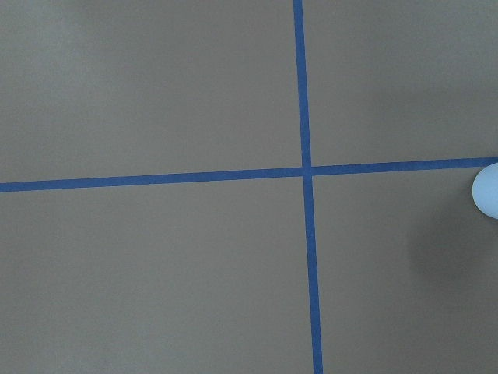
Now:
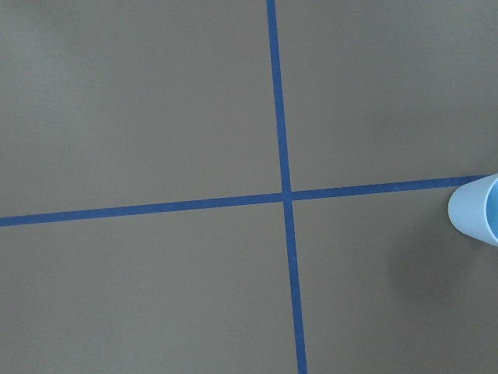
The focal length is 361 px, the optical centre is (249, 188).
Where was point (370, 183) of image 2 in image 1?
[393, 160]
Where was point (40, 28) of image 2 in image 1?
out of view
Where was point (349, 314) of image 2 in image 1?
[366, 293]
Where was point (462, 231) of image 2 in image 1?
[486, 213]
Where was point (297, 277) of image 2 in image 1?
[314, 254]
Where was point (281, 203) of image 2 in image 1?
[300, 178]
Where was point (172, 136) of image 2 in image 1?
[190, 105]
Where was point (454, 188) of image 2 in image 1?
[479, 168]
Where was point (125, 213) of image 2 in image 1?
[139, 183]
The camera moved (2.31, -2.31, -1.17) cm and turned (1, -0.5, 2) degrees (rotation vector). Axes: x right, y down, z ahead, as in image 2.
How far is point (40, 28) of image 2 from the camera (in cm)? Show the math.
In image 1: out of view, so can't triangulate
Depth ~ 42.2 cm
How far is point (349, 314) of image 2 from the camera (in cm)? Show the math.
In image 1: (366, 293)
Lens distortion: small
With the camera's turn undone = (366, 293) rotated by (-1, 0.5, -2) degrees = (374, 296)
Disparity in x = 374 - 349 = 25 px
Pixels from centre = 374 - 249 = 125 px
Depth = (focal length * move right - pixels from centre * move ahead) / disparity = (361 * 2.31 - 125 * (-1.17)) / 25 = (833.91 - (-146.25)) / 25 = 980.16 / 25 = 39.2 cm
